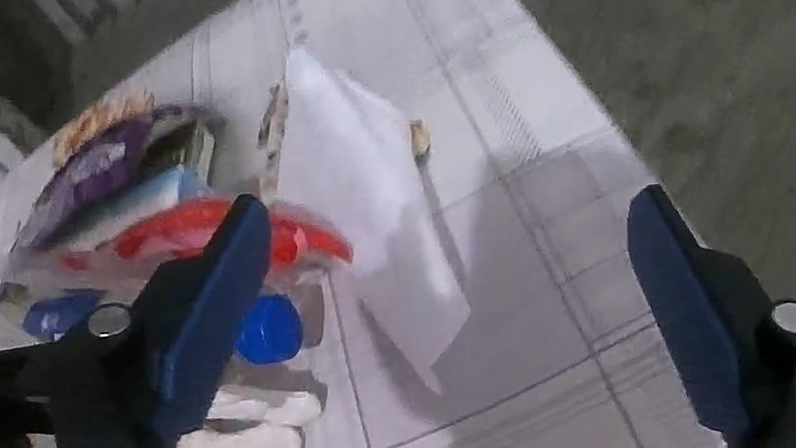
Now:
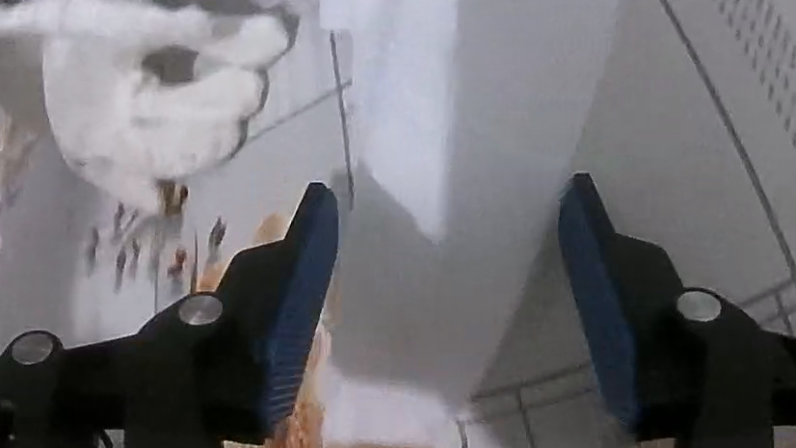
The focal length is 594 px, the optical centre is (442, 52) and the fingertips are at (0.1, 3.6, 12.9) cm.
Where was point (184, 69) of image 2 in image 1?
[229, 422]
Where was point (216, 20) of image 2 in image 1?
[268, 400]
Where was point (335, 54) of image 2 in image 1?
[364, 424]
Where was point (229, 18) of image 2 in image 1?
[275, 393]
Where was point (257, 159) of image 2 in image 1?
out of view
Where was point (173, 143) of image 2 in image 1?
out of view
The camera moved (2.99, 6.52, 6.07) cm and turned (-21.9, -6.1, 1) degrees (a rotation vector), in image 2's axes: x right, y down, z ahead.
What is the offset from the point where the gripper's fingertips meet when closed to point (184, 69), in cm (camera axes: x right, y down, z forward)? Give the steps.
Same point in image 1: (229, 422)
Lens distortion: too large to triangulate
Estimated depth: about 20.5 cm
Right of the camera: about -9.5 cm
Down from the camera: about 0.7 cm
From the fingertips = (right, down, depth) - fingertips = (-9.5, 0.7, 20.5) - (0.1, 3.6, 12.9) = (-9.6, -2.9, 7.6) cm
Between the fingers? no
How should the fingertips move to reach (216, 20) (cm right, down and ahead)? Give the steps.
Same point in image 1: (268, 400)
Lens distortion: too large to triangulate
Estimated depth: about 18.5 cm
Right of the camera: about -7.4 cm
Down from the camera: about -1.0 cm
From the fingertips = (right, down, depth) - fingertips = (-7.4, -1.0, 18.5) - (0.1, 3.6, 12.9) = (-7.5, -4.6, 5.6) cm
Between the fingers? no
